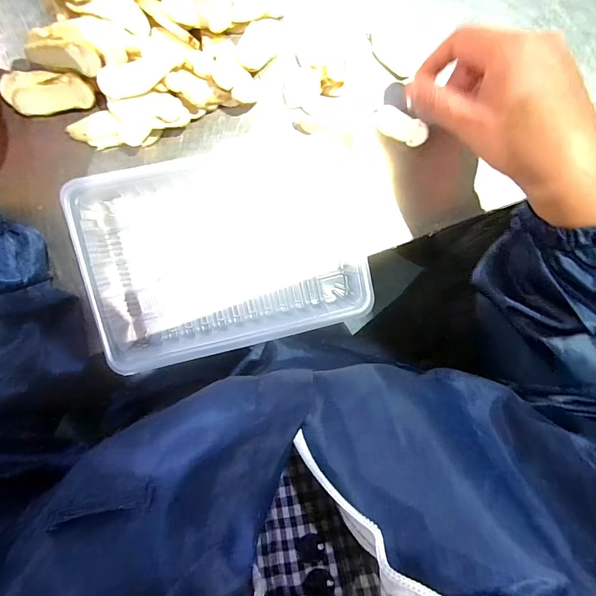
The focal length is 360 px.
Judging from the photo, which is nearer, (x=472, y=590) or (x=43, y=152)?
(x=472, y=590)

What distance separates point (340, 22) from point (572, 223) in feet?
0.766

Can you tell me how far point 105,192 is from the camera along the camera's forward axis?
0.275 meters

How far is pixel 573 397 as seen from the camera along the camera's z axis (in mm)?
263

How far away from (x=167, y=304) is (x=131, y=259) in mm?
46

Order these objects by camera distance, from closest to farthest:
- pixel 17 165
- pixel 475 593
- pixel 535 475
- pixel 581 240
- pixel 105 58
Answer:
pixel 475 593 → pixel 535 475 → pixel 581 240 → pixel 105 58 → pixel 17 165

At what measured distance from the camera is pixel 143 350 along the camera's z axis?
0.287 m

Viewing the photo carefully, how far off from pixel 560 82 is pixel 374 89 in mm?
136

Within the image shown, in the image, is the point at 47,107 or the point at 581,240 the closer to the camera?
the point at 581,240

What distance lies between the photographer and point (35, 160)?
272 millimetres

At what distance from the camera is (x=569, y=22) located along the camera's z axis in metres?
0.308

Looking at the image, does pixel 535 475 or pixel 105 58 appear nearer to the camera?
pixel 535 475

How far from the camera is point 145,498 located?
19.6cm

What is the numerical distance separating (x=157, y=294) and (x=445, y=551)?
0.251 meters

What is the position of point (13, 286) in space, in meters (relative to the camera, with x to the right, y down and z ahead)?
(-0.181, -0.008, 0.233)

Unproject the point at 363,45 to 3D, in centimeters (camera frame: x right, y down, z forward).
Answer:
(5.4, -21.0, 28.5)

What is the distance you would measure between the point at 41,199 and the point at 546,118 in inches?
13.79

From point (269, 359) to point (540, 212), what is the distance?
220 millimetres

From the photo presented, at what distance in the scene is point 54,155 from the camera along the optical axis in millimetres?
273

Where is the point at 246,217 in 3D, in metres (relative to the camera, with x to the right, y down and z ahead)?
(-0.043, -0.068, 0.297)

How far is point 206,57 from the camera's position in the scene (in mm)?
255

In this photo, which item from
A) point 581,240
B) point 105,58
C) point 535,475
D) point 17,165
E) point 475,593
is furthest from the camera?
point 17,165

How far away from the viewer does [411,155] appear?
29.8cm
